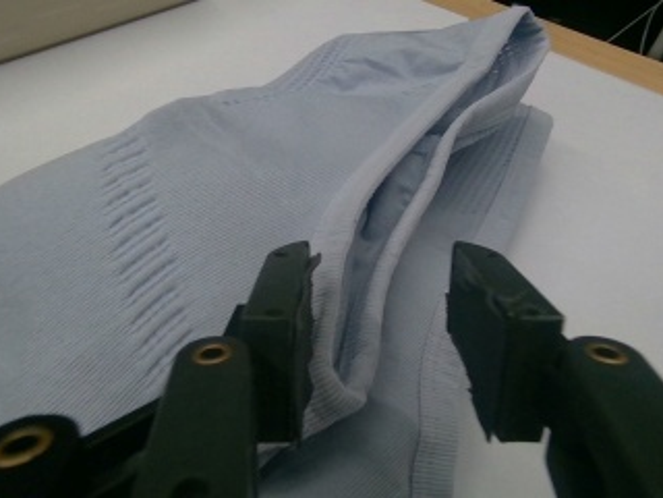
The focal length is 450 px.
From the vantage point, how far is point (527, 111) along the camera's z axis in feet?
0.83

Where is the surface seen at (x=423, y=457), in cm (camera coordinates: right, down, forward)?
(2.7, 6.1, 13.1)

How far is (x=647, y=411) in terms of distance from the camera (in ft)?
0.18

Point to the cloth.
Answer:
[376,218]

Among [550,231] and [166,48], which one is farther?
[166,48]

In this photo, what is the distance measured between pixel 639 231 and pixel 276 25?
0.28 meters

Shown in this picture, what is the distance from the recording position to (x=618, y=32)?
62.62 inches

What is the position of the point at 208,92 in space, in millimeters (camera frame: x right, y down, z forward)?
(-76, -97, 280)

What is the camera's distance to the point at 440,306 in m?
0.18

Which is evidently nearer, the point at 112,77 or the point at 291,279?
the point at 291,279

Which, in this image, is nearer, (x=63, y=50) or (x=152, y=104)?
(x=152, y=104)

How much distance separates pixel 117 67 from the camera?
0.973 ft

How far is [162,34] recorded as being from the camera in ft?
1.07

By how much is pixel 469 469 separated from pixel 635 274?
0.12 meters

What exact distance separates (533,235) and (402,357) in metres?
0.10

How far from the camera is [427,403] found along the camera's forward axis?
0.15m

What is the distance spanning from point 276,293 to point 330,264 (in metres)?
0.04

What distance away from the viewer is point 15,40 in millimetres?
291
